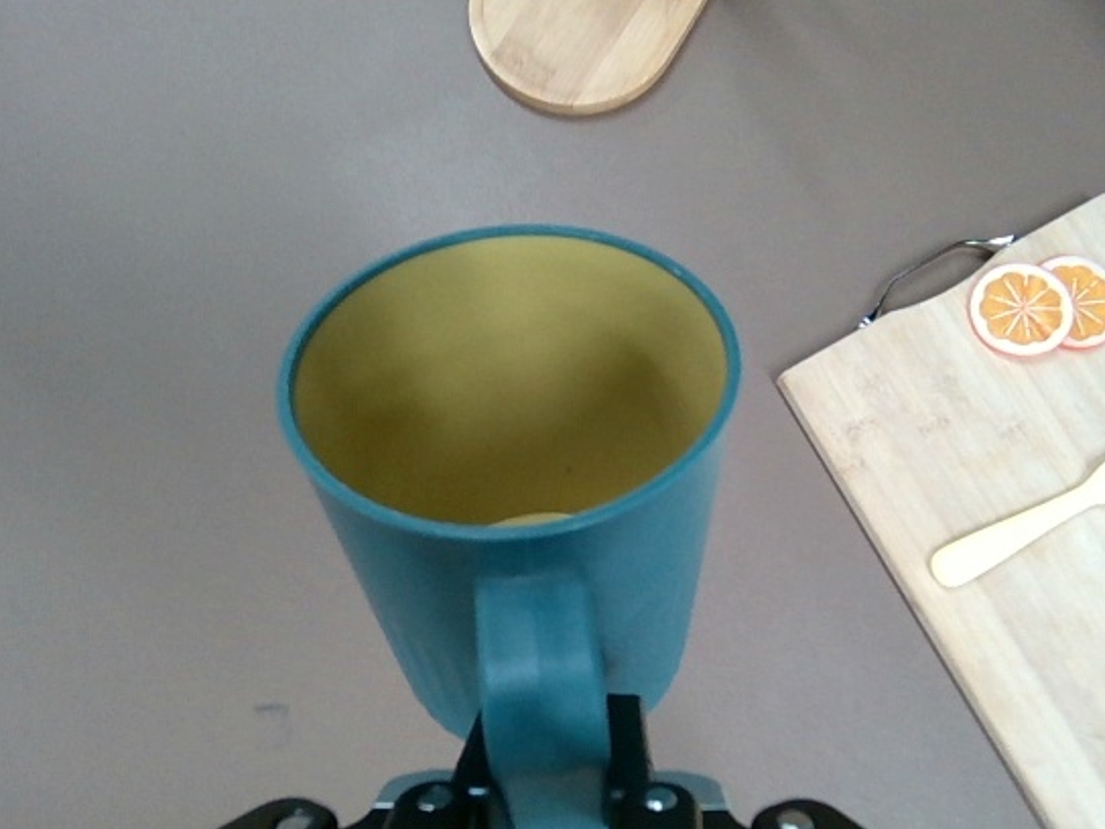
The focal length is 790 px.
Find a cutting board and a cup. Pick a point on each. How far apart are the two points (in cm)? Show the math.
Cutting board: at (575, 47), depth ≈ 49.7 cm
Cup: at (508, 399), depth ≈ 20.0 cm
Gap across the image ≈ 25.2 cm
Depth gap = 49.7 − 20.0 = 29.7 cm
Total distance = √(gap across the image² + depth gap²) = √(25.2² + 29.7²) = 39.0 cm
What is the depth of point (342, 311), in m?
0.16
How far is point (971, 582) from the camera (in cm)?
44.7
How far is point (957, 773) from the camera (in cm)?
44.8
